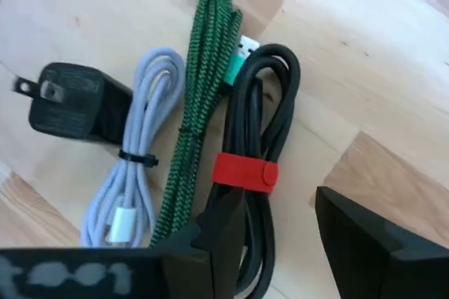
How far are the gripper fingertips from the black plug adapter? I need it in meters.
Approximately 0.099 m.
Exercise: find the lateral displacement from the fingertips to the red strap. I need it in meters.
0.016 m left.
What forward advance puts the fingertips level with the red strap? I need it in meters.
I'd say 0.011 m.
